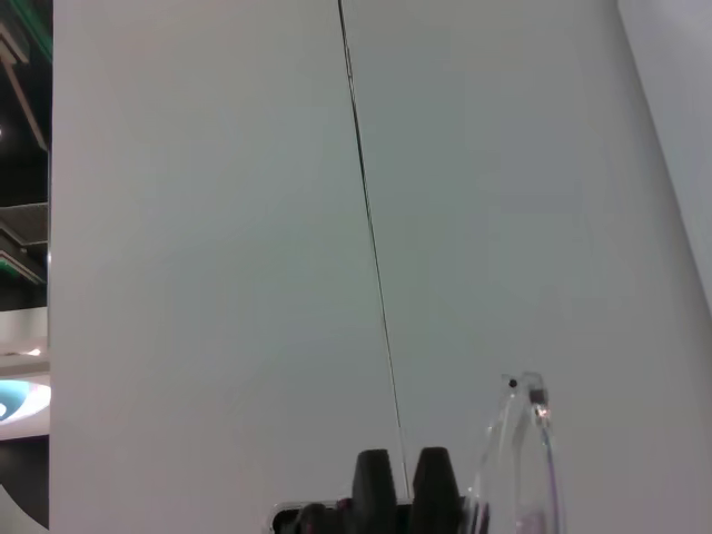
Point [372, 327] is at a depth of 797 millimeters.
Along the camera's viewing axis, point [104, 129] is 877 millimeters out.
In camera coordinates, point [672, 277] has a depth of 802 millimeters.
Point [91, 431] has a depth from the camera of 773 millimeters.
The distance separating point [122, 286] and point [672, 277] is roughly 655 millimeters.
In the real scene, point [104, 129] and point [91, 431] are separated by 380 millimeters, point to point.
